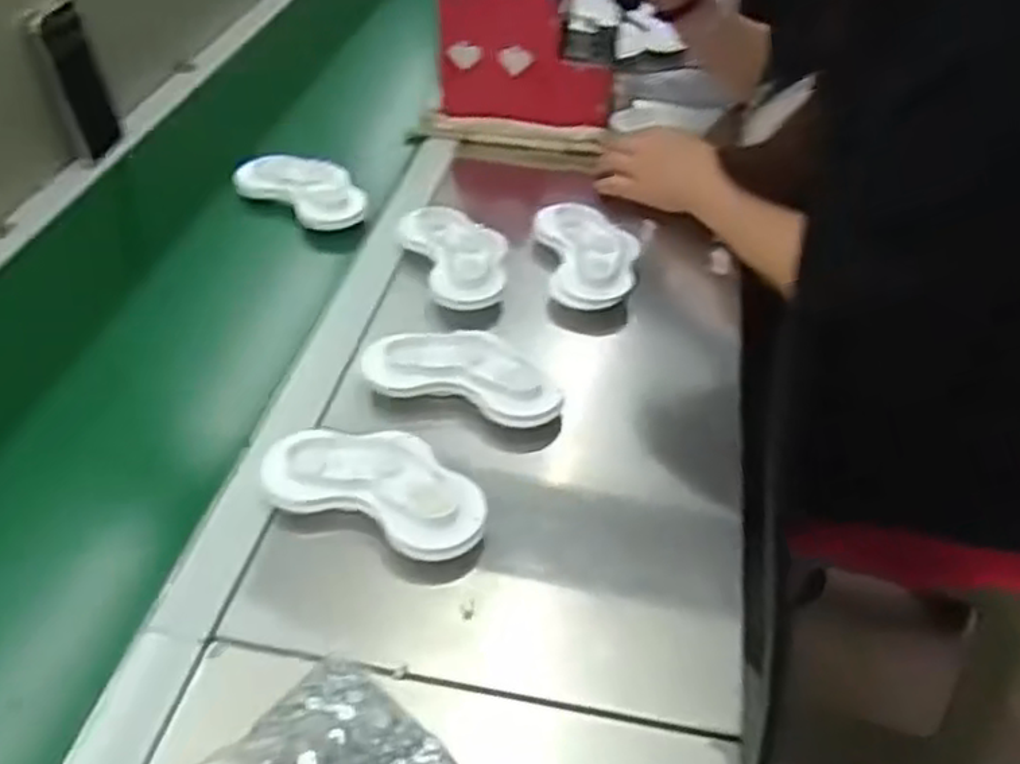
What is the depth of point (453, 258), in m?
0.79
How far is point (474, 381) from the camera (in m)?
0.66
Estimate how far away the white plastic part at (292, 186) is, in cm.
89.2
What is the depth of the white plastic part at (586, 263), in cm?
80.3
